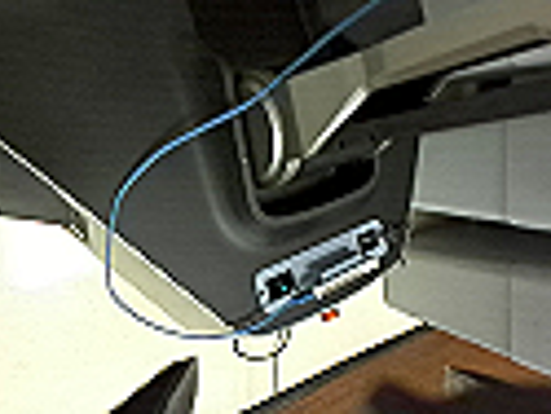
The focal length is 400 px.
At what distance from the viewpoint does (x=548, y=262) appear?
84.4 cm

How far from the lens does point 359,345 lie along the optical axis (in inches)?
43.55

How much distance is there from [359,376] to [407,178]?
2.247ft

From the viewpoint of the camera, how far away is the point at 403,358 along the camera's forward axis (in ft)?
3.929

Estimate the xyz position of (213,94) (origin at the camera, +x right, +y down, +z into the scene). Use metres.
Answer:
(-0.063, -0.114, 0.402)

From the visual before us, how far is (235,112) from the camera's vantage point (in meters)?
0.375

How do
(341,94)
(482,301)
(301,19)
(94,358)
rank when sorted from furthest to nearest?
(482,301), (94,358), (301,19), (341,94)

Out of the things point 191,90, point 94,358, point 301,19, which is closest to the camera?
point 191,90

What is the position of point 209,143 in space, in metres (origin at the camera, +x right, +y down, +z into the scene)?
(-0.069, -0.067, 0.413)

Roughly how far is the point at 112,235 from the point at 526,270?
2.684ft

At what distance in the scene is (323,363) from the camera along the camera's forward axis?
1031 millimetres

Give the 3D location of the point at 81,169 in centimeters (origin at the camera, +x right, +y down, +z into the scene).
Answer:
(-18.0, -3.5, 36.3)

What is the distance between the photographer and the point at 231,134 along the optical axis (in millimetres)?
403

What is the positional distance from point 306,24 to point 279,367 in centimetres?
74.9

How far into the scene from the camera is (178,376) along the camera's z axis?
0.344 feet

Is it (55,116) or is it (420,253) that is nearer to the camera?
(55,116)

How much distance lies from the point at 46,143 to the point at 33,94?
1.77 inches

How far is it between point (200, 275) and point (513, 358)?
2.550 ft

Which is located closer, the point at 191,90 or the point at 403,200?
the point at 191,90

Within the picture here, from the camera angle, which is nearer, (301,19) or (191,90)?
(191,90)

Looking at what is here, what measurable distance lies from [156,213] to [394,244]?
0.362 meters

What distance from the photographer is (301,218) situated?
464mm

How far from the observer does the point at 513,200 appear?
805mm
